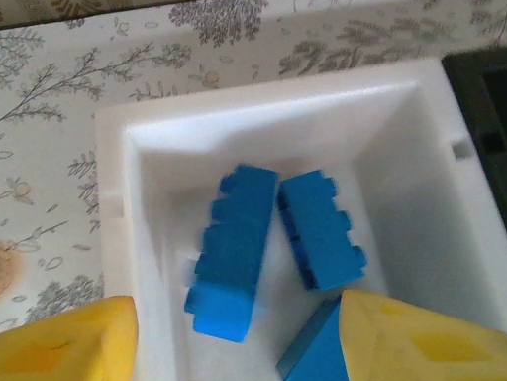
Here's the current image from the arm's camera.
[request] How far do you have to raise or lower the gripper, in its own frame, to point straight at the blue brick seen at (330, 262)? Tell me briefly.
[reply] It's 29mm down in the gripper's frame.
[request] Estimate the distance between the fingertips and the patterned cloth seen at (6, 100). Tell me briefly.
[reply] 194mm from the fingertips.
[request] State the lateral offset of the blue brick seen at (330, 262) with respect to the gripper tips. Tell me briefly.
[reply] From here, 38mm right.
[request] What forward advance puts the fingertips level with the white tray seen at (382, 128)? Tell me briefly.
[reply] It's 77mm.
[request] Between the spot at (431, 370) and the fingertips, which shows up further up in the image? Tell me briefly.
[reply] In the image, the fingertips appear further up.
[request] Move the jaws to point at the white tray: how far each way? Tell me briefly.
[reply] Go 59mm right and 20mm up.
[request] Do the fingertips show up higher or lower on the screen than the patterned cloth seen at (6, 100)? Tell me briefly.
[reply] The fingertips are lower in the shot.
